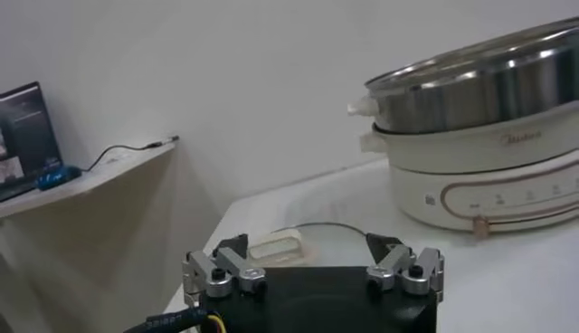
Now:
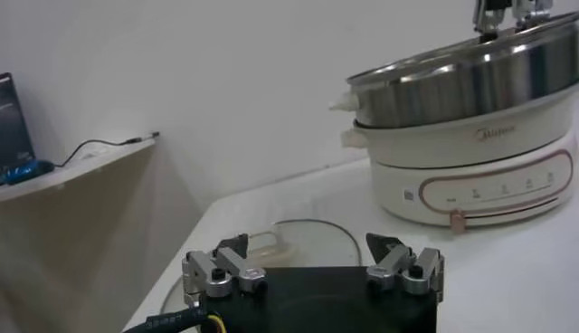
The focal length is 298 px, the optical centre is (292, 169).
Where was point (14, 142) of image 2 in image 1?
[43, 148]
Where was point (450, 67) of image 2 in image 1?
[472, 73]
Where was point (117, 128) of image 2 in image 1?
[138, 132]
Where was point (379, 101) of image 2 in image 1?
[399, 107]
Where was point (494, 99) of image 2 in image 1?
[519, 105]
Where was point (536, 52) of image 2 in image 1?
[564, 57]
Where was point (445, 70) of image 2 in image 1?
[468, 76]
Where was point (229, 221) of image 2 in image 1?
[248, 223]
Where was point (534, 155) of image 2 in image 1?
[561, 160]
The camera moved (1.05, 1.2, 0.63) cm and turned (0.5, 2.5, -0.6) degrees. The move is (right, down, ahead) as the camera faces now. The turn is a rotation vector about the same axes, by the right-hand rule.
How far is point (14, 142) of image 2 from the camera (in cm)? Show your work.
Match in image 1: (43, 148)
Lens distortion: small
Without the rotation = (43, 148) rotated by (-0.5, -2.5, 0.6) degrees = (20, 147)
Parallax in x = 20 - 14 = 6 px, too small to triangulate
Depth ≈ 75.7 cm
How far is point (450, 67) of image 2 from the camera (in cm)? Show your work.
Match in image 1: (472, 73)
Lens distortion: small
Without the rotation = (472, 73) rotated by (-0.5, -2.5, 0.6) degrees = (455, 80)
Parallax in y = 80 - 67 = 13 px
Pixels from centre = 80 - 169 = -89 px
Depth = (focal length * move down - pixels from centre * move ahead) / parallax = (298 * 1.2 - (-89) * 0.63) / 13 = (357.6 - (-56.07)) / 13 = 413.67 / 13 = 31.8 cm
